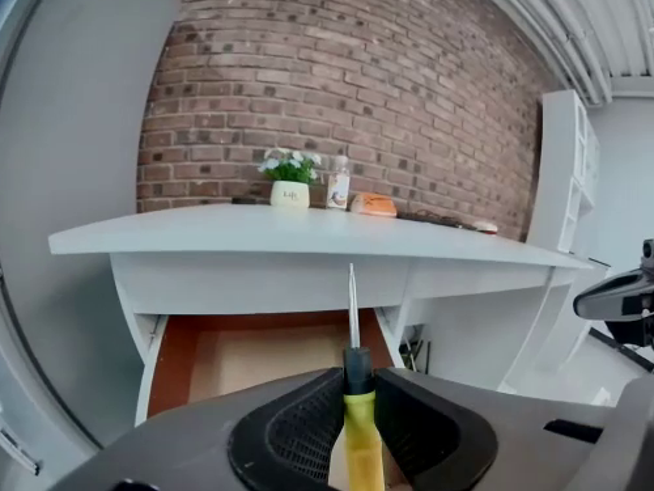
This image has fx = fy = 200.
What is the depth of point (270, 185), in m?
0.621
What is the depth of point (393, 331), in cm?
25.5
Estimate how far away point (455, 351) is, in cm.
74.1
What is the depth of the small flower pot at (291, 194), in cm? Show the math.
Real size ≈ 11.8 cm
Edge pixels: (271, 192), (309, 196)
Apparent size = √((309 - 271)² + (196 - 192)²) = 38 px
Depth = focal length × real size / apparent size = 200 × 11.8 / 38 = 62.1 cm
